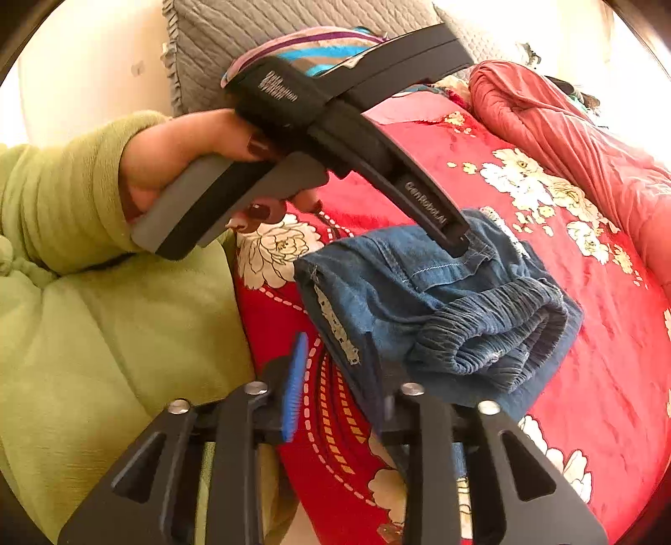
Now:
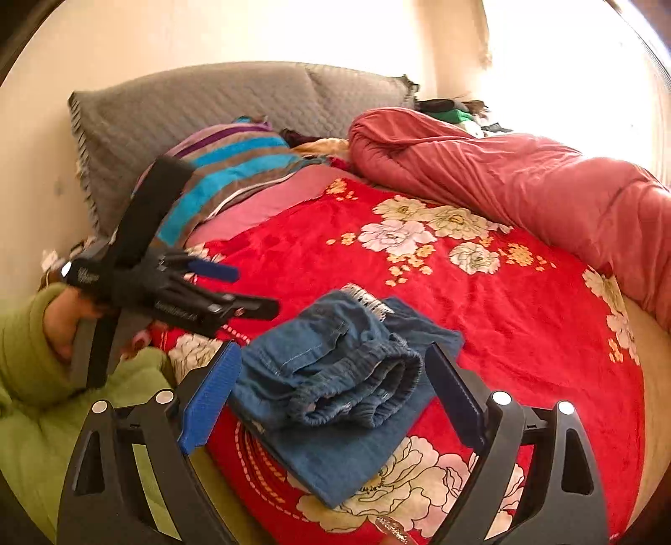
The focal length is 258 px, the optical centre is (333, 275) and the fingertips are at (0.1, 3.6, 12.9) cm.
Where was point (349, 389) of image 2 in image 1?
[503, 333]
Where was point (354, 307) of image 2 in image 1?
[499, 233]
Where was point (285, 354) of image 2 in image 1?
[418, 260]
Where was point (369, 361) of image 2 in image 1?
[532, 301]
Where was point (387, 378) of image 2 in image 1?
[534, 332]
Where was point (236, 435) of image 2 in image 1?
[310, 358]
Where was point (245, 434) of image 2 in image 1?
[324, 360]
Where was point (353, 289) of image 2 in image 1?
[492, 214]
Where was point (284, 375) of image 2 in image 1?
[415, 288]
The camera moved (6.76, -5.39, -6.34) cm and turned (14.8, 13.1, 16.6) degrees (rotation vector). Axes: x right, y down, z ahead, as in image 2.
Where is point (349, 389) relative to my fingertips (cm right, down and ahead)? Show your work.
In image 1: (503, 333)
Lens distortion: too large to triangulate
Estimated depth ≈ 20.4 cm
Right of the camera ≈ 1.4 cm
Down from the camera ≈ 9.7 cm
Offset = (right, down, depth) - fingertips = (1.4, 9.7, 20.4) - (0.1, 3.6, 12.9) = (1.3, 6.1, 7.5) cm
Between the fingers? no
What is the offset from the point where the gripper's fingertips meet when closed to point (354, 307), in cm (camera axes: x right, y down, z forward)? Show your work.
In image 1: (499, 233)
Lens distortion: too large to triangulate
Estimated depth ≈ 29.5 cm
Right of the camera = (x - centre x) × depth / focal length = (354 - 333) × 29.5 / 258 = 2.4 cm
Down from the camera = (y - centre y) × depth / focal length = (307 - 275) × 29.5 / 258 = 3.7 cm
Offset = (right, down, depth) - fingertips = (2.4, 3.7, 29.5) - (0.1, 3.6, 12.9) = (2.3, 0.1, 16.6) cm
Between the fingers? no
